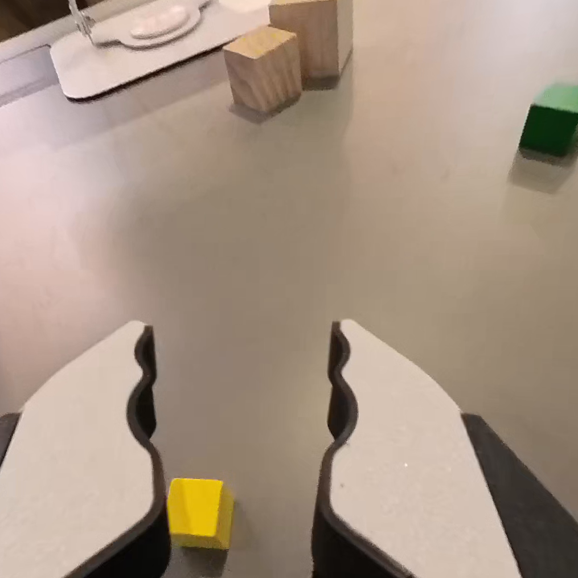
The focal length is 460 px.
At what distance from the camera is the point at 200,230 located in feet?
0.940

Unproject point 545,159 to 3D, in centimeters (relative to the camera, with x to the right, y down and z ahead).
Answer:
(14.0, -6.7, 28.7)

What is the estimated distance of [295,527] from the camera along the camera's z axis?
161mm

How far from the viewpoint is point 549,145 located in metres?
0.285

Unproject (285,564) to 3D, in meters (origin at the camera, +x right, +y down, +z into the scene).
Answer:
(-0.002, 0.101, 0.152)

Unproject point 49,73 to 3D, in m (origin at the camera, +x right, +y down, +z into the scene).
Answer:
(-0.250, -0.213, 0.488)

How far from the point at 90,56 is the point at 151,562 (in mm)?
539

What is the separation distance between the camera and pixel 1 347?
241 millimetres

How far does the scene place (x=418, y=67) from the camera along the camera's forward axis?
37.8cm

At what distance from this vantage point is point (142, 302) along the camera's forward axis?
0.251 m

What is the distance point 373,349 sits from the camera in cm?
11.2

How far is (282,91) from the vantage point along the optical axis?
367 millimetres

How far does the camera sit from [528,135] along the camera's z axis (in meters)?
0.290
